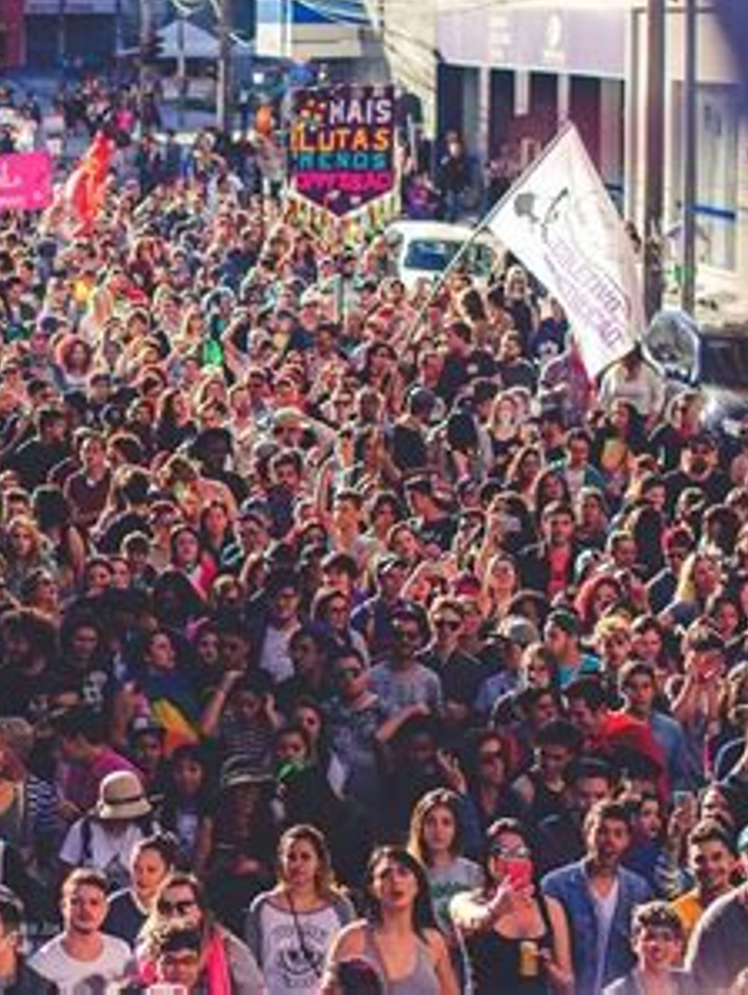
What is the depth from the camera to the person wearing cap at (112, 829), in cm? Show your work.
Edge pixels: (132, 768), (78, 869)
Actual size across the view ≈ 31.3 cm
Size in the image = √((132 − 78)² + (869 − 768)²) = 115 px
Focal length ≈ 4100 px
Depth = focal length × actual size / size in the image = 4100 × 31.3 / 115 = 1115.9 cm
